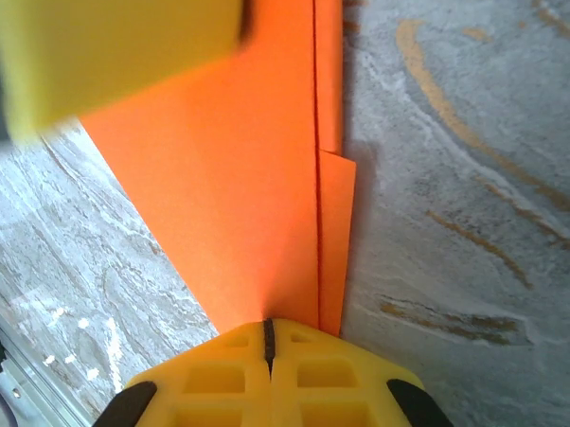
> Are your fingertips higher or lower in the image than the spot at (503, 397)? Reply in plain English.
The fingertips are higher in the image.
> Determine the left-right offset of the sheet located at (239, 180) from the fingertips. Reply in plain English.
I need to move sideways to line up with the sheet, and the move is 7 millimetres left.
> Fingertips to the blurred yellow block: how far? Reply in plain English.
The gap between the jaw tips and the blurred yellow block is about 76 millimetres.
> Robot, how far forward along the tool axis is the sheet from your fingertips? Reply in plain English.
The approach depth from the fingertips to the sheet is about 5 millimetres.
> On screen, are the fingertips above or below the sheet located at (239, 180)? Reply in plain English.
In the photo, the fingertips are below the sheet located at (239, 180).
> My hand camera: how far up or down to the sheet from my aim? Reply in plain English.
In the tool frame, the up-or-down offset from the tool line to the sheet is 41 millimetres up.
